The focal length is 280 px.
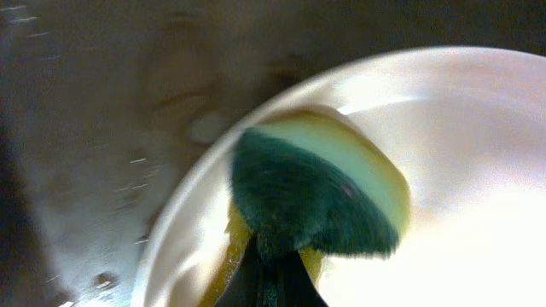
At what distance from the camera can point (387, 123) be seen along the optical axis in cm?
9.4

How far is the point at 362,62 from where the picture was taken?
86 millimetres

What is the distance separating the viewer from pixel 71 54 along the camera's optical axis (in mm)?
91

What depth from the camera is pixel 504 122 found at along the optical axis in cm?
9.5

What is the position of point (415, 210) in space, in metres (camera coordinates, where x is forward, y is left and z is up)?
(0.103, -0.053, -0.021)

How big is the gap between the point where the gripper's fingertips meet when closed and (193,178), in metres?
0.038

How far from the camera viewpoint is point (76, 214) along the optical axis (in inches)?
3.99

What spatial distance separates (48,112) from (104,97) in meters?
0.020

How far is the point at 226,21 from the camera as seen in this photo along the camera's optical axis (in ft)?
0.300

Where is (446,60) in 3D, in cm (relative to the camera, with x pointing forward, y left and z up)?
(8.5, -5.4, 2.9)

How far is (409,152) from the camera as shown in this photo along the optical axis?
3.81 inches

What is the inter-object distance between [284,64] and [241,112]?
0.87 inches

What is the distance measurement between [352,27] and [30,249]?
0.466 ft

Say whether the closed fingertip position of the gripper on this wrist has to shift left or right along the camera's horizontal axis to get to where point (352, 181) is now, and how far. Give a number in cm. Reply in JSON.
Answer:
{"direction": "right", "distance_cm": 2.7}

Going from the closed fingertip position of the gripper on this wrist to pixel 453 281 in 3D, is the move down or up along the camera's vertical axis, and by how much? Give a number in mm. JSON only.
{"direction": "down", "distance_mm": 19}

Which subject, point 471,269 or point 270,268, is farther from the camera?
point 471,269

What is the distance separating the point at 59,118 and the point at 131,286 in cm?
6.8

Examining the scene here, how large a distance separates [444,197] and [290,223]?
2.45 inches

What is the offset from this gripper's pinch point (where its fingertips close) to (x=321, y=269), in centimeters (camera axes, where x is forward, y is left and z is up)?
(1.0, -1.9, -1.1)

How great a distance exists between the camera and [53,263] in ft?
0.341

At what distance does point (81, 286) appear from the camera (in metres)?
0.106

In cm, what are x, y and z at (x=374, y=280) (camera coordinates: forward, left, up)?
(10.9, -4.0, -5.0)

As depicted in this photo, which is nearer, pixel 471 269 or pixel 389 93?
pixel 389 93

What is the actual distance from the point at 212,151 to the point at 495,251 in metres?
0.118
